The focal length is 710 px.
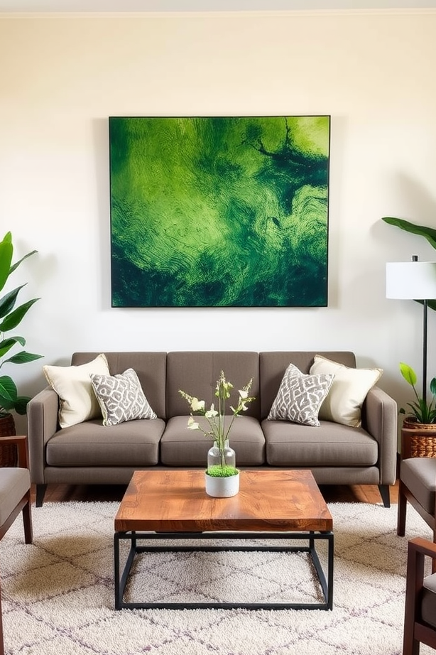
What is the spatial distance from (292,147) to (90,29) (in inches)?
61.6

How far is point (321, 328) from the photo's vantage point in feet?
16.2

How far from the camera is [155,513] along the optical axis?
2.86 metres

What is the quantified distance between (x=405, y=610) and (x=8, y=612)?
62.3 inches

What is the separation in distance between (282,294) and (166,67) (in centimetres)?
172

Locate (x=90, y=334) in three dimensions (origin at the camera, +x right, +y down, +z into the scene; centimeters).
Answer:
(-88, 5, 494)

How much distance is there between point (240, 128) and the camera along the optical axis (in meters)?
4.78

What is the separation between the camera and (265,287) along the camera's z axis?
488 centimetres

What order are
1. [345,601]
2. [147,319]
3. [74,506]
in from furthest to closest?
[147,319], [74,506], [345,601]

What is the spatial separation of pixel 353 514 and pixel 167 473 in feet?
3.96

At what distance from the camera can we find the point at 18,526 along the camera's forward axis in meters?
3.82

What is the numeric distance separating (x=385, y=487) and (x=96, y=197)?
266cm

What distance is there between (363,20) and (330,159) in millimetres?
929

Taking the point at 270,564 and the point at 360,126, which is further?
the point at 360,126

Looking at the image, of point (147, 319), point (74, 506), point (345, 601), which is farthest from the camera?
point (147, 319)

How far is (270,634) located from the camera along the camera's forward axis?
272 centimetres

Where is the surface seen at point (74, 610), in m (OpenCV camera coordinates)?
(-0.58, 1.15, 2.89)

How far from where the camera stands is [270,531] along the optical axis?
2829mm

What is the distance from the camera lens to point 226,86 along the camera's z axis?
189 inches

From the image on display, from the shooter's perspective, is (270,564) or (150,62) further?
(150,62)

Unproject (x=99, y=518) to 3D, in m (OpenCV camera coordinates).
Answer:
(-0.66, 1.06, 3.96)

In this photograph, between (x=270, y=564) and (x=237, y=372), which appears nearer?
(x=270, y=564)

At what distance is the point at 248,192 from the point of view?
4814mm
